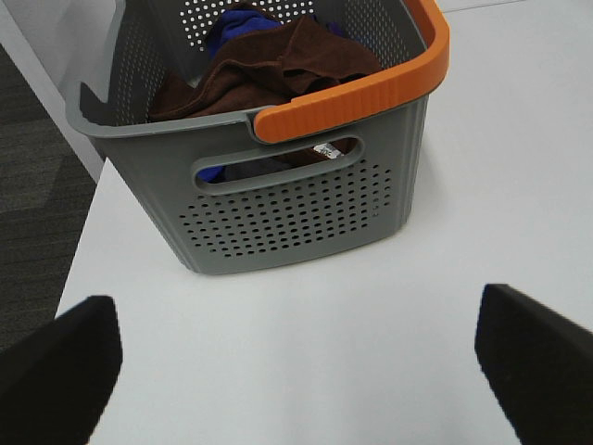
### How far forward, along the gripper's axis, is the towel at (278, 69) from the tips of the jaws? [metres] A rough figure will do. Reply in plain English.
The towel at (278, 69) lies ahead of the gripper tips, along the gripper axis, by 0.36 m.

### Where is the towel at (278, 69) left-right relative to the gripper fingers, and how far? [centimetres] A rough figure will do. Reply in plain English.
With respect to the gripper tips, the lateral displacement of the towel at (278, 69) is 1 cm to the left.

